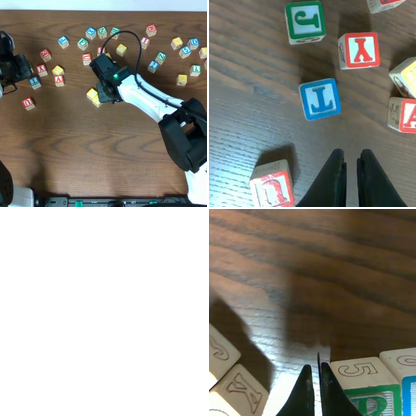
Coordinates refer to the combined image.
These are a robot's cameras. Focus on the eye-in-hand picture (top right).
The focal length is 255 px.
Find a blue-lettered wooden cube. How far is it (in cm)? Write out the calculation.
Pixel: (320, 100)
Edges: (316, 80), (324, 117)
Apparent size = sqrt((324 - 316)^2 + (117 - 80)^2) = 38 px
Physical size: about 3.1 cm
Distance = focal length * physical size / apparent size = 255 * 3.1 / 38 = 20.8 cm
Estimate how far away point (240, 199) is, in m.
0.222
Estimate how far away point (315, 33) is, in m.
0.211
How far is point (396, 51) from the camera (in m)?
0.261
